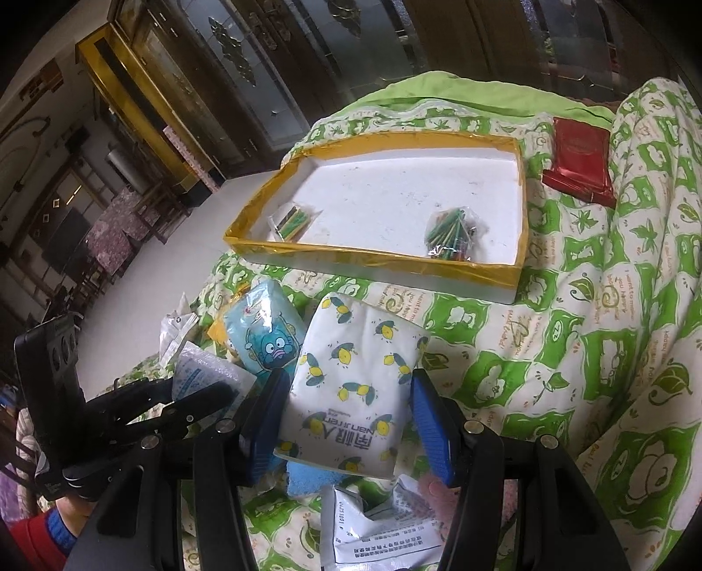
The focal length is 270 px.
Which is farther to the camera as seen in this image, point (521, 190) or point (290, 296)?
point (290, 296)

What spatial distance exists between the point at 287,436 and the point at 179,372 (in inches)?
5.48

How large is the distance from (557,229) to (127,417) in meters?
0.383

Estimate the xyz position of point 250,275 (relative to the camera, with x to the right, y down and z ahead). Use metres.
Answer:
(-0.111, -0.032, 0.296)

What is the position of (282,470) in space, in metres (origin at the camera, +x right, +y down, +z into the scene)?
(-0.044, 0.114, 0.154)

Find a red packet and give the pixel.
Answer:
[579, 158]

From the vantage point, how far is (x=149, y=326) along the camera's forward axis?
4.831ft

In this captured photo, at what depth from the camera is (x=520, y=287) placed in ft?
0.533

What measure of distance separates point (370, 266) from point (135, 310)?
235.6cm

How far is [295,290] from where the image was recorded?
25.1 cm

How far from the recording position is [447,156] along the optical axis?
0.863 ft

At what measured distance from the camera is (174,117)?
1.691 meters

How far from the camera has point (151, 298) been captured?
167.2 cm

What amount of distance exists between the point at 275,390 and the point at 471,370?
0.386 feet

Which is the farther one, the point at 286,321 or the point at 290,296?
the point at 290,296

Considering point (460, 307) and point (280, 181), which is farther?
point (280, 181)

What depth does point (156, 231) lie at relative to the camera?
2.244m

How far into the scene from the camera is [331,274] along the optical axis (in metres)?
0.236
